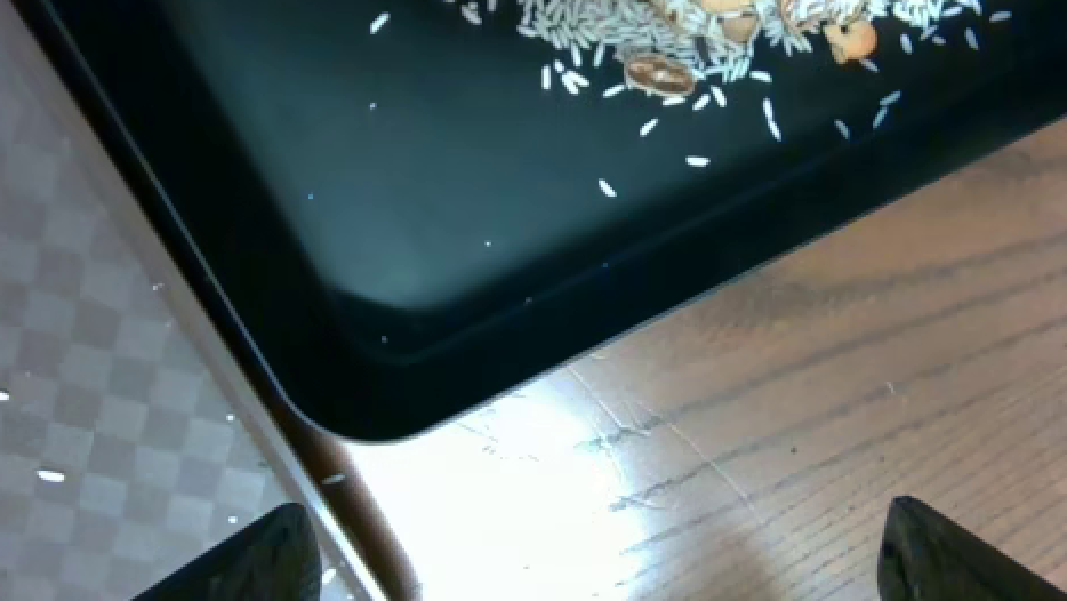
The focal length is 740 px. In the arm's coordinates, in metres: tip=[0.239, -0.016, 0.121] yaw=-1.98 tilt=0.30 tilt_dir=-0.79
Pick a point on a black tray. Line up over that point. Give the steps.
Black tray: at (412, 254)
Going straight down, the gripper lands at: (542, 374)
Gap right in the picture ≈ -0.036 m
Gap up in the picture ≈ 0.028 m
Picture right, in the arm's axes = (cos(yaw), sin(yaw)) = (cos(-1.98), sin(-1.98)) = (-0.398, -0.917)
Picture up, in the arm's axes = (-sin(yaw), cos(yaw)) = (0.917, -0.398)
Move = gap right × picture right + gap up × picture up = -0.036 × (-0.398, -0.917) + 0.028 × (0.917, -0.398) = (0.040, 0.022) m
Goal = tip + move = (0.239, -0.016) + (0.040, 0.022) = (0.279, 0.006) m
Distance to move = √(0.040² + 0.022²) = 0.046 m
Lined up to begin with (within 0.02 m)? 0.046 ≥ 0.02, so no
